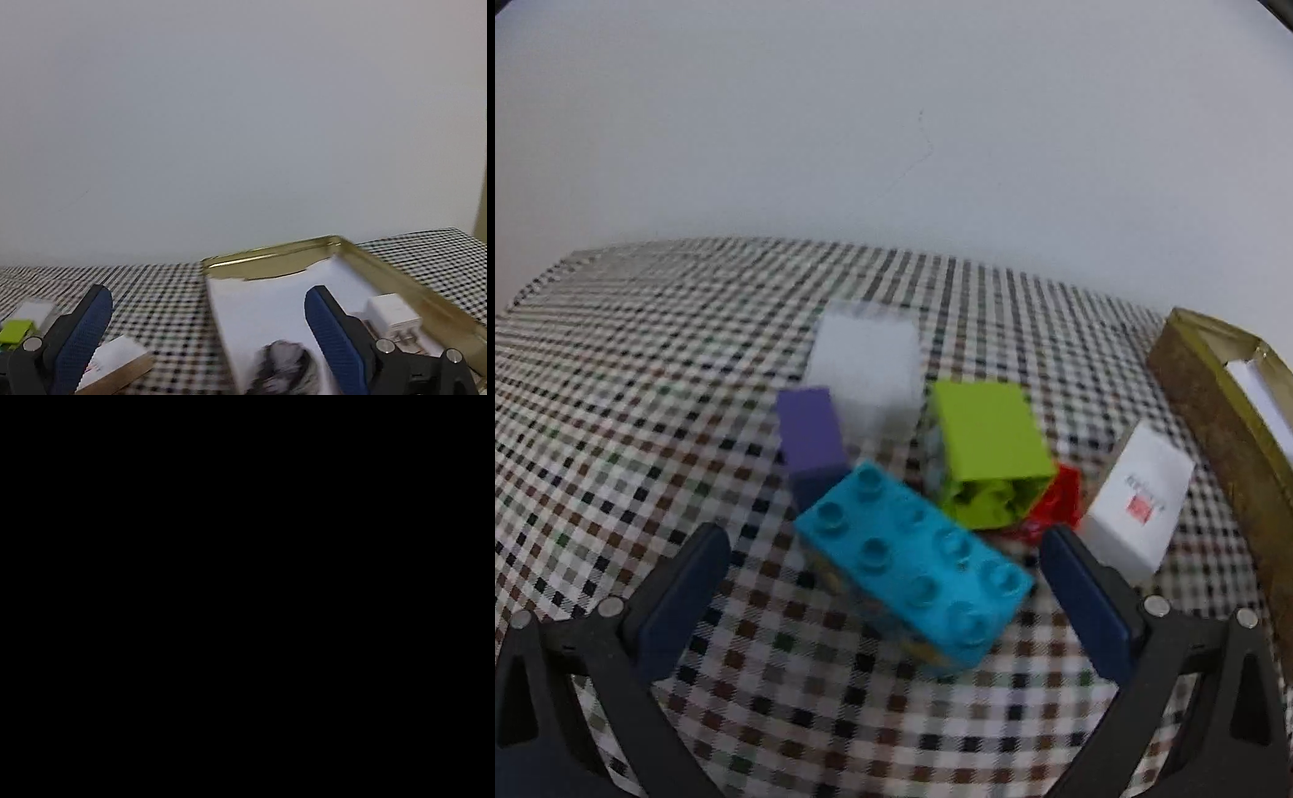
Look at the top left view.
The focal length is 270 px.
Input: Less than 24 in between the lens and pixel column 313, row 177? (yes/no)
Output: yes
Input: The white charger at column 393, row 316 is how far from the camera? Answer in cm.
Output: 19.5 cm
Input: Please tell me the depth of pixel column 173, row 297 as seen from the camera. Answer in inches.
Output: 13.2 in
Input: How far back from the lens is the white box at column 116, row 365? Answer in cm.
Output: 17.6 cm
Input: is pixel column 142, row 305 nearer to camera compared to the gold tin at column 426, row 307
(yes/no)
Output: no
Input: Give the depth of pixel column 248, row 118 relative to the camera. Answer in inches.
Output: 16.1 in
